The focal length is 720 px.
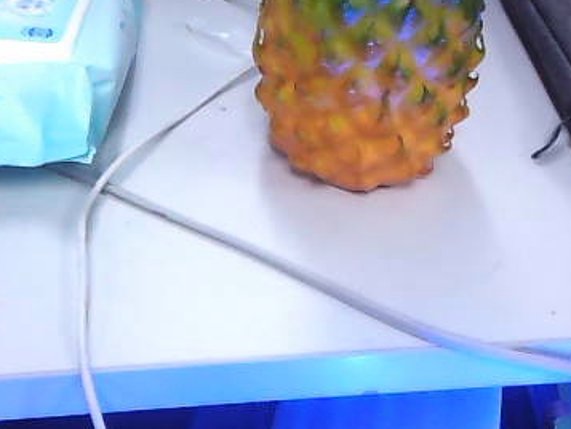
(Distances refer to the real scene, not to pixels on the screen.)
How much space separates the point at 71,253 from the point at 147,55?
7.02 inches

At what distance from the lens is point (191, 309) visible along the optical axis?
0.292 m

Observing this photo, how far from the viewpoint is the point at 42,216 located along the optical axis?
0.329 m

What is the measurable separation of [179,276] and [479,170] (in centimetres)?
15.7

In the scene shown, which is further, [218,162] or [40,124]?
[218,162]

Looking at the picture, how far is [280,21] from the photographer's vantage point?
300 millimetres

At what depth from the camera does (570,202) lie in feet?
1.128

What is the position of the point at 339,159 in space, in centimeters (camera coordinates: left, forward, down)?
(-2.5, 32.9, -2.5)

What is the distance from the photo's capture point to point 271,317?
0.289 m

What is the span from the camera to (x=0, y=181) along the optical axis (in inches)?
13.70

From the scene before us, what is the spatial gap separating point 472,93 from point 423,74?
0.426ft

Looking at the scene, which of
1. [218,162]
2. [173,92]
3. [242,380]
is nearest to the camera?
[242,380]

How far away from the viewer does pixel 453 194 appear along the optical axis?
1.138 ft

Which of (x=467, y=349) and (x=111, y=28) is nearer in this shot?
(x=467, y=349)

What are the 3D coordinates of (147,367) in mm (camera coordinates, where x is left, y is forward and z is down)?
(51, 271, 56)

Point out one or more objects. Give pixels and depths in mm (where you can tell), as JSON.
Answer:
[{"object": "white cable", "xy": [205, 229]}, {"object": "white counter", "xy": [205, 301], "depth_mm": 295}]

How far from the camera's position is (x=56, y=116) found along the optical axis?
31.8 centimetres

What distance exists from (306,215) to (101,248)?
93 millimetres
